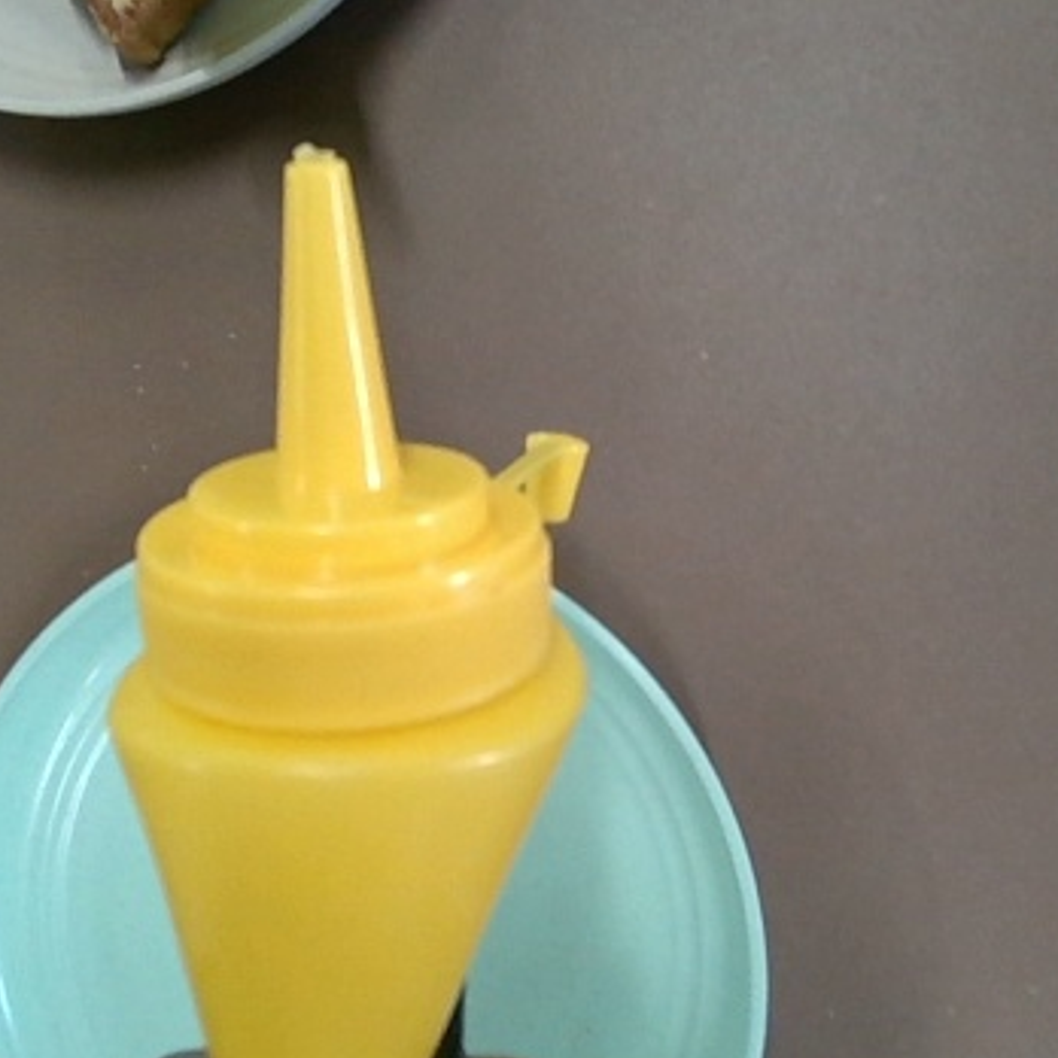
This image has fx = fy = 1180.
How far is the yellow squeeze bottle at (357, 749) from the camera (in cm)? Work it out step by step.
Physical size: about 3.7 cm
Opposite edges: (128, 673), (532, 808)
Size in pixels = sqrt((532 - 128)^2 + (808 - 673)^2) = 426 px
Depth = focal length * physical size / size in pixels = 1180 * 3.7 / 426 = 10.2 cm
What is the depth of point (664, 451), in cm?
27.3
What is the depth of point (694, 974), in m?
0.26
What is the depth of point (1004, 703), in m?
0.26
